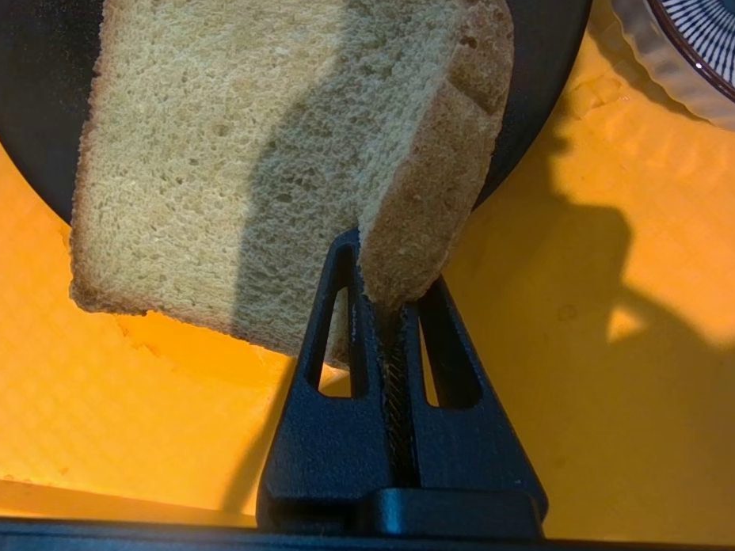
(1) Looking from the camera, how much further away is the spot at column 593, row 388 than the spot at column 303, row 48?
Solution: about 5.1 cm
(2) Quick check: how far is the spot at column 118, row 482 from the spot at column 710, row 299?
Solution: about 23.3 cm
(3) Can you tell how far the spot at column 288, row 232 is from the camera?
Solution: about 14.0 cm
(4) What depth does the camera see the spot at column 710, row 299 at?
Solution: about 18.0 cm
